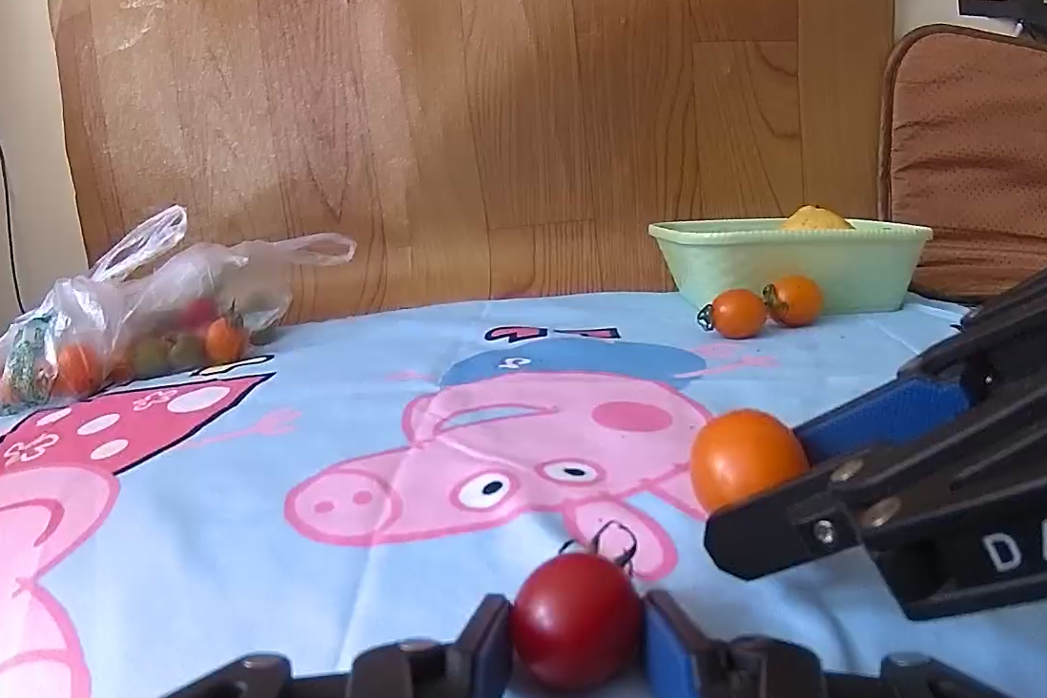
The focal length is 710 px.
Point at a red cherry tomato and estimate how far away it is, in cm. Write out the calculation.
Pixel: (576, 619)
Endpoints: (576, 552), (576, 692)
Span in the image = 692 - 552 = 140 px
Actual span ≈ 3.0 cm
Depth = focal length * actual span / span in the image = 710 * 3.0 / 140 = 15.2 cm
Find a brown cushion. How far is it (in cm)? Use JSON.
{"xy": [1036, 154], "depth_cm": 50.0}
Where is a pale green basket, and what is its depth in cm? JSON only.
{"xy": [789, 264], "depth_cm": 39.3}
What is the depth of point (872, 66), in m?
0.495
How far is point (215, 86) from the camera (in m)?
0.497
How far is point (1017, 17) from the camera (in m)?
0.465
